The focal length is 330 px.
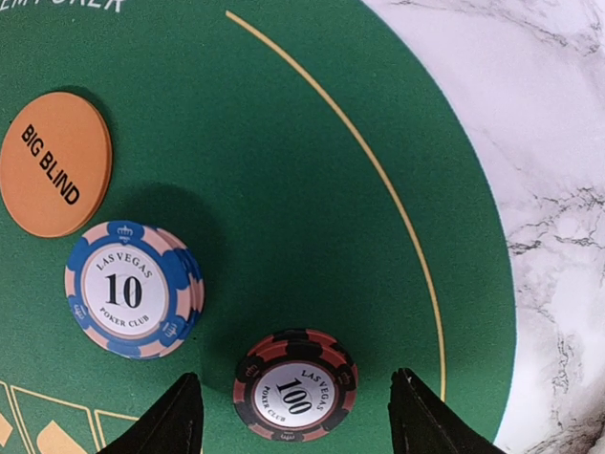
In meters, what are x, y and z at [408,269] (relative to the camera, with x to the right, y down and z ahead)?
(0.035, 0.014, 0.103)

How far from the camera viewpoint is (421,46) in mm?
100

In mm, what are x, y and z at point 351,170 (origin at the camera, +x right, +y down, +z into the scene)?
(15, -17, 98)

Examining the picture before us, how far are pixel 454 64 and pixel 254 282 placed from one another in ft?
0.34

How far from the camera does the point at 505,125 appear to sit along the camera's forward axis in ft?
0.35

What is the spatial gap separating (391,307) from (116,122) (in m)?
0.11

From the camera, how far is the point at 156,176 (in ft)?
0.30

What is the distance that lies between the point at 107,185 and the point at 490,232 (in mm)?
130

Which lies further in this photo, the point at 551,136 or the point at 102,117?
the point at 551,136

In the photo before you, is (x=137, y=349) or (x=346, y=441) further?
(x=346, y=441)

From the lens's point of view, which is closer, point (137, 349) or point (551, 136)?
point (137, 349)

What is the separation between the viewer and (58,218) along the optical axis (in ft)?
0.29

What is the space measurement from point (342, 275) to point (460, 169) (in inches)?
2.12

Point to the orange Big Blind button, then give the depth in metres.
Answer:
(55, 162), 0.085 metres

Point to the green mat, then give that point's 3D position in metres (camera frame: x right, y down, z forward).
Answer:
[312, 169], at (0.003, -0.017, 0.097)

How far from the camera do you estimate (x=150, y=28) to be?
8.8 centimetres

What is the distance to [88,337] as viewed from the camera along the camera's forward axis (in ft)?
0.30

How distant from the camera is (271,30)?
0.303 ft

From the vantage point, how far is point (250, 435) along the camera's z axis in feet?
0.34
